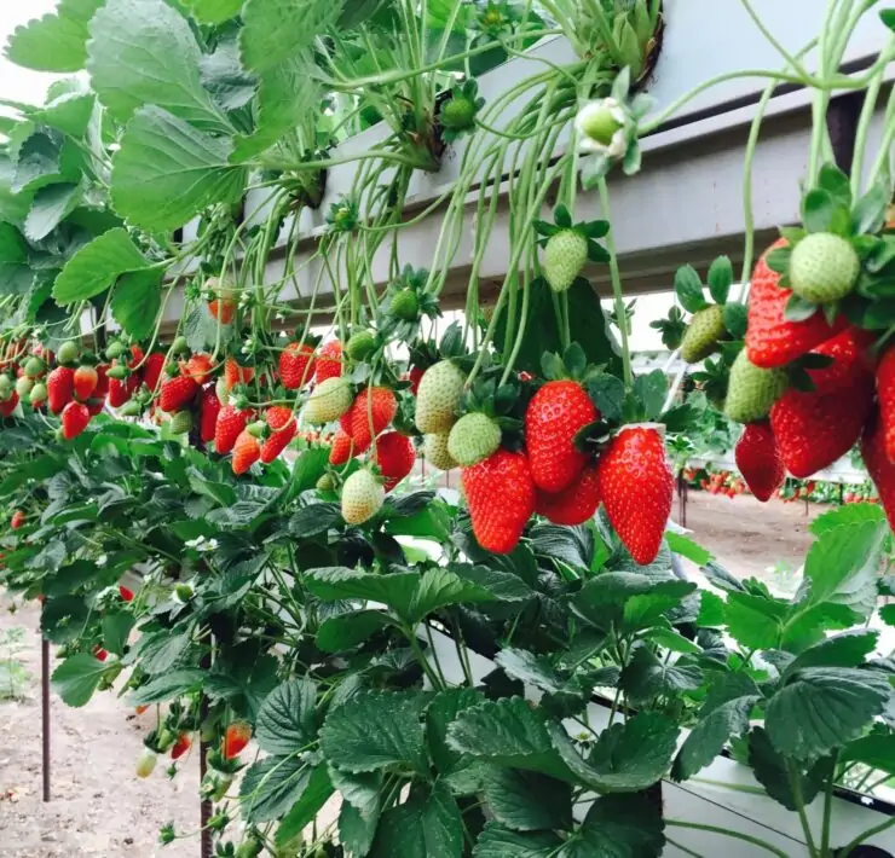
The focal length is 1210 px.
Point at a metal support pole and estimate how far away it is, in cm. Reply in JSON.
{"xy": [45, 711], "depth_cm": 248.7}
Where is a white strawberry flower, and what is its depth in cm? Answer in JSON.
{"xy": [602, 128], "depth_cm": 41.2}
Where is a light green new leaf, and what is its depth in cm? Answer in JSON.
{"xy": [171, 170], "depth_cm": 64.9}
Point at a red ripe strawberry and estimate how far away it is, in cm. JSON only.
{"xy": [637, 488], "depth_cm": 49.4}
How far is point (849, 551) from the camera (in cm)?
66.5
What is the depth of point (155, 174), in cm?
64.5
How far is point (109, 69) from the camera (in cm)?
63.0
